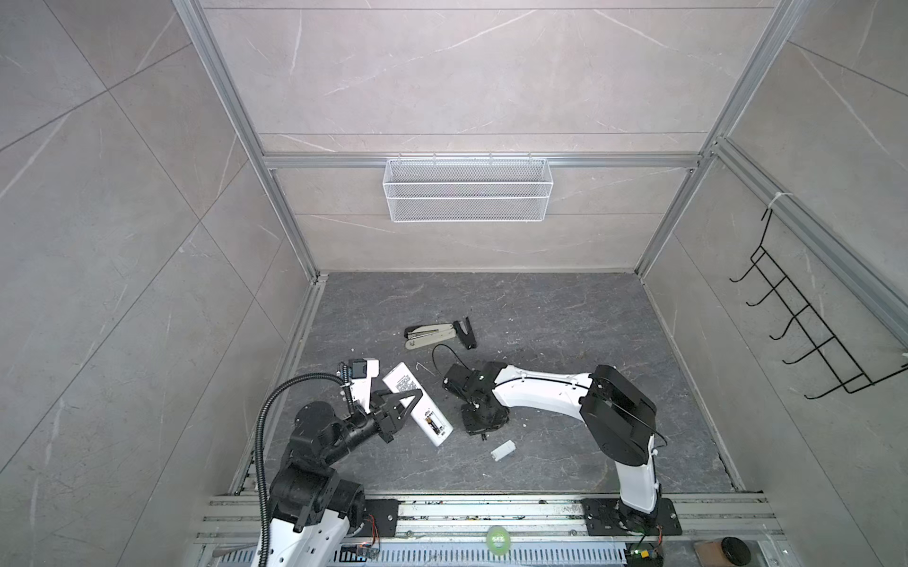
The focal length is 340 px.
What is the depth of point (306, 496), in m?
0.50
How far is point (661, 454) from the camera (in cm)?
83.3
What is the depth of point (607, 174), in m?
0.98
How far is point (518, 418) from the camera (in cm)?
89.6
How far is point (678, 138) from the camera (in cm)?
91.2
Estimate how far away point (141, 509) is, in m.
0.61
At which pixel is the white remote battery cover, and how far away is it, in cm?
(504, 449), 84.7 cm
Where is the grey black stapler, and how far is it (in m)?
(418, 335), 1.036 m
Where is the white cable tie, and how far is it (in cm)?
(778, 194), 70.9 cm
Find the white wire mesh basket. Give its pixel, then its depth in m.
(413, 194), 0.898 m
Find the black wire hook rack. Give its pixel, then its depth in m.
(849, 376), 0.600 m
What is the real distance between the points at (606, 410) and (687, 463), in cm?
53.3
